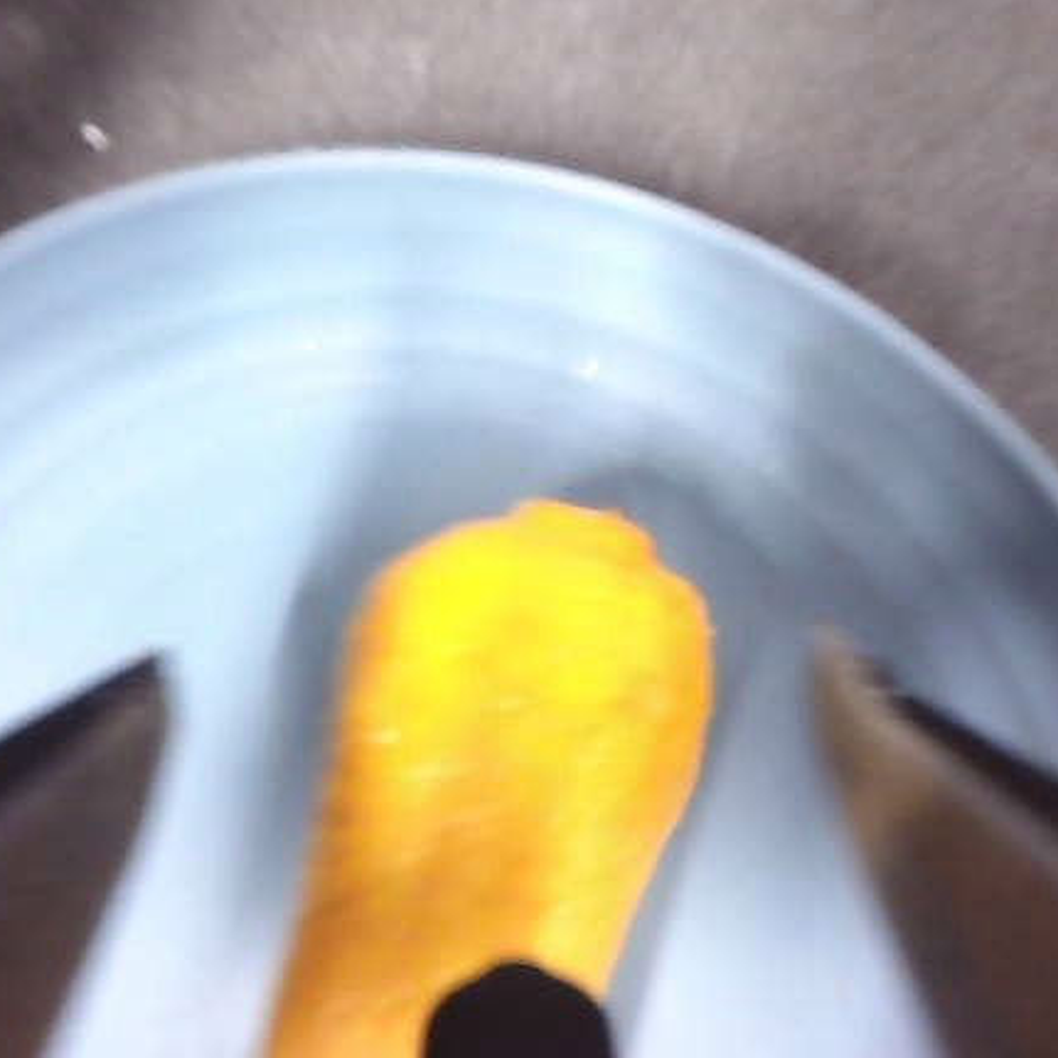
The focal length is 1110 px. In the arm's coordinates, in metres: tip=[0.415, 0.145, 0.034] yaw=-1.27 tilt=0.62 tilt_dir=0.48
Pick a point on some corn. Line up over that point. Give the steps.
Corn: at (517, 786)
Going straight down, the gripper lands at: (498, 678)
Offset right in the image ≈ 0.005 m
Offset up in the image ≈ -0.012 m
Image right, in the arm's axes = (cos(yaw), sin(yaw)) = (cos(-1.27), sin(-1.27)) = (0.296, -0.955)
Image up, in the arm's axes = (-sin(yaw), cos(yaw)) = (0.955, 0.296)
Move = offset right × image right + offset up × image up = 0.005 × (0.296, -0.955) + (-0.012) × (0.955, 0.296) = (-0.010, -0.008) m
New position = tip + move = (0.415, 0.145) + (-0.010, -0.008) = (0.405, 0.137) m
Length of the move = √((-0.010)² + (-0.008)²) = 0.013 m
Lined up already (within 0.02 m)? 0.013 < 0.02, so yes
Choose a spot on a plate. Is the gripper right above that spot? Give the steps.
Plate: at (308, 367)
Going straight down, the gripper lands at: (498, 678)
Offset right in the image ≈ -0.027 m
Offset up in the image ≈ 0.041 m
Image right, in the arm's axes = (cos(yaw), sin(yaw)) = (cos(-1.27), sin(-1.27)) = (0.296, -0.955)
Image up, in the arm's axes = (-sin(yaw), cos(yaw)) = (0.955, 0.296)
Move = offset right × image right + offset up × image up = -0.027 × (0.296, -0.955) + 0.041 × (0.955, 0.296) = (0.031, 0.038) m
New position = tip + move = (0.415, 0.145) + (0.031, 0.038) = (0.446, 0.183) m
Length of the move = √(0.031² + 0.038²) = 0.049 m
Lined up (within 0.02 m)? 0.049 ≥ 0.02, so no
